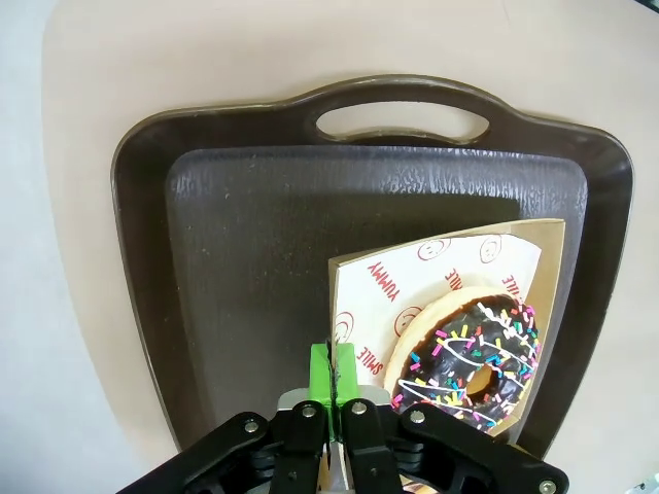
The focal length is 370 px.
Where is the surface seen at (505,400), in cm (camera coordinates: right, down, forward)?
(9.8, 8.3, 18.2)

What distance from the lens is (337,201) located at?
19.1 centimetres

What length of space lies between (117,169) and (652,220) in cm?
34.7

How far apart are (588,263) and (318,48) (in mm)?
207

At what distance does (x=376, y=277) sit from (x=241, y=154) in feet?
0.30

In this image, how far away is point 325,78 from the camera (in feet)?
0.57

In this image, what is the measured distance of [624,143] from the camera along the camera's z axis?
18.3 centimetres

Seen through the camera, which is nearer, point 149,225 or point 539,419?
point 149,225

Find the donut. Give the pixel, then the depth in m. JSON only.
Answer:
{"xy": [475, 357], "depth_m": 0.165}

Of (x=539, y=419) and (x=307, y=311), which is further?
(x=539, y=419)

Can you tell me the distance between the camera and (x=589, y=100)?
6.86 inches

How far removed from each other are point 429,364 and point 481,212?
90 millimetres

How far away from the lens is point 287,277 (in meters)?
0.20

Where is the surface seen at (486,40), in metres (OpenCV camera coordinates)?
(0.084, -0.113, 0.166)

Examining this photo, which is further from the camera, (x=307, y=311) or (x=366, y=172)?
(x=307, y=311)

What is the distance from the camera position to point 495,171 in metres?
0.19

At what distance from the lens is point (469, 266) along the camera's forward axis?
163 millimetres

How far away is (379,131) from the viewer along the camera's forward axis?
178mm
